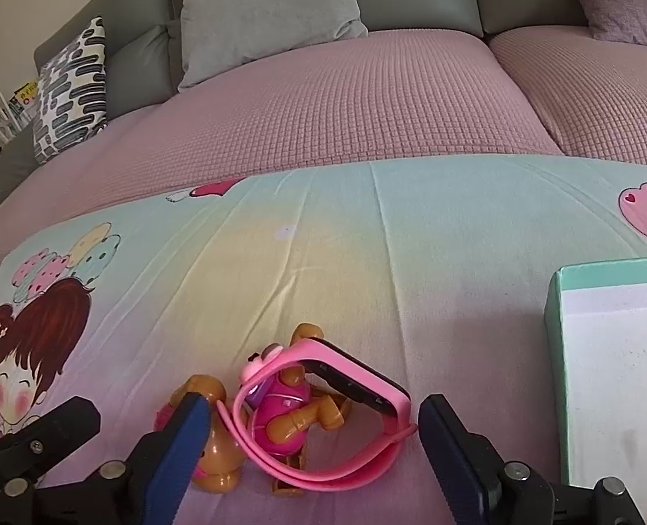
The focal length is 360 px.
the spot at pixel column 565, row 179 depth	18.6 cm
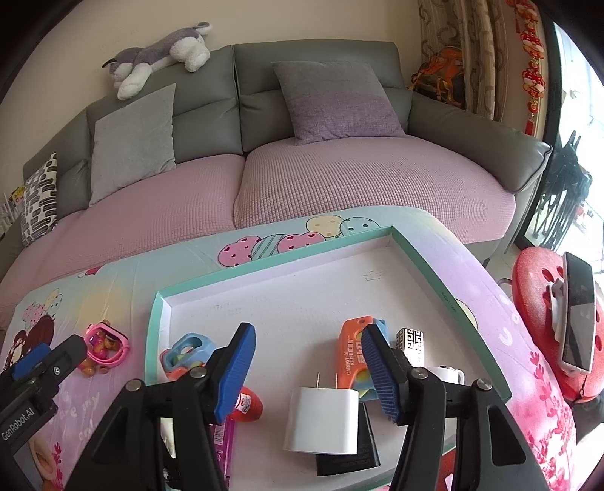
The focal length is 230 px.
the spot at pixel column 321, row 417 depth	11.3 cm
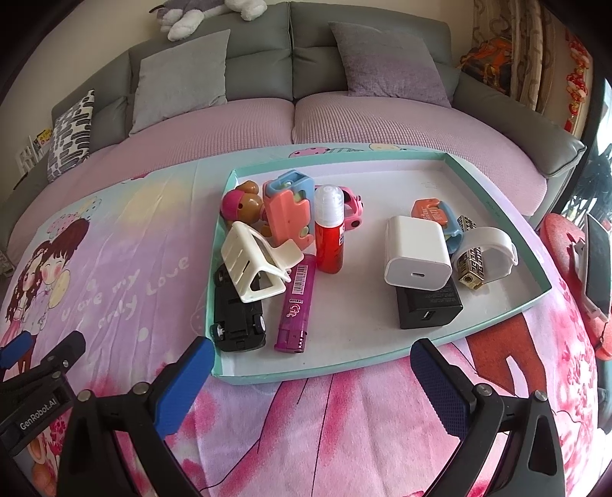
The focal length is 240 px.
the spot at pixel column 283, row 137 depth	44.8 cm
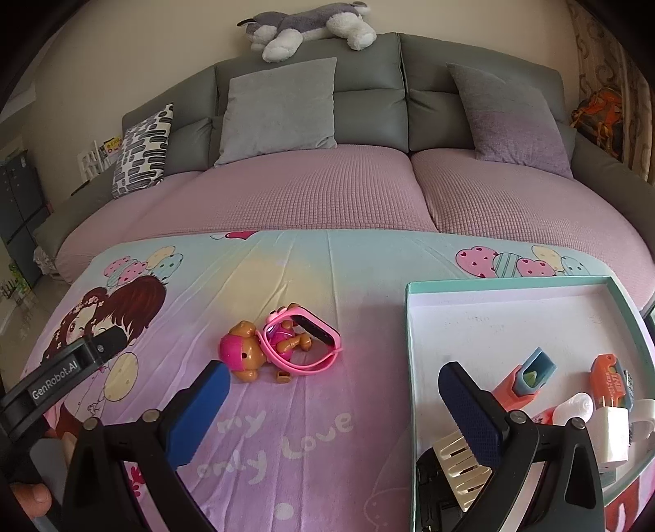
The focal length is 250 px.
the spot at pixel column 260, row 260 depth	30.2 cm
